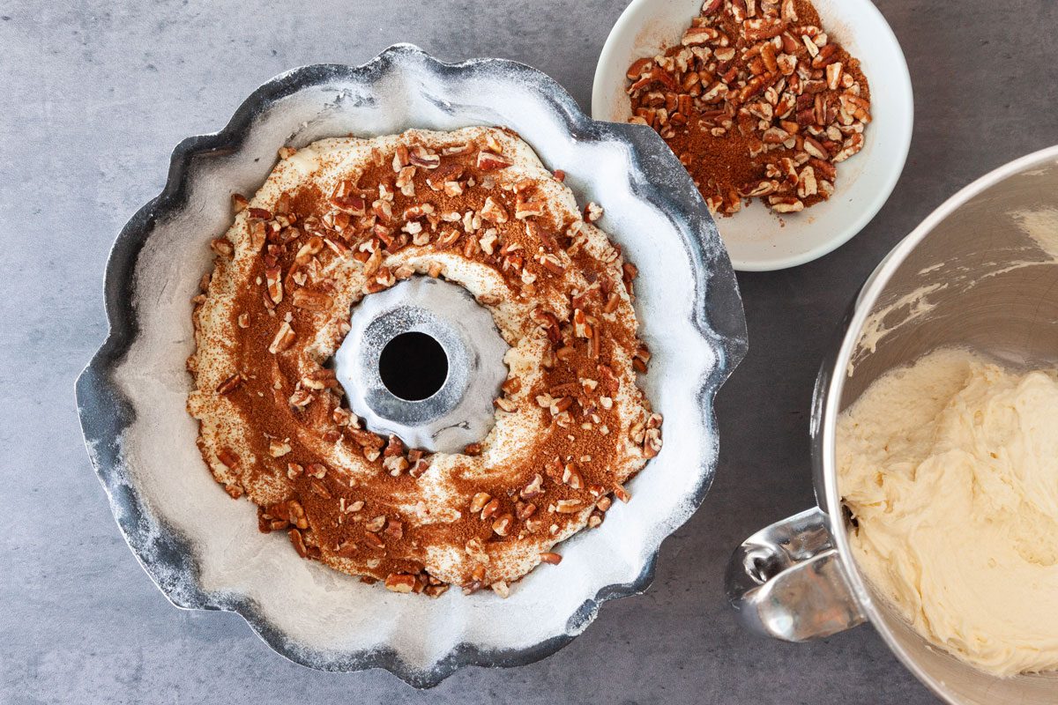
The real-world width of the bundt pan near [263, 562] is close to 25.4 centimeters.
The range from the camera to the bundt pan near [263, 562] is 45.8 centimeters.
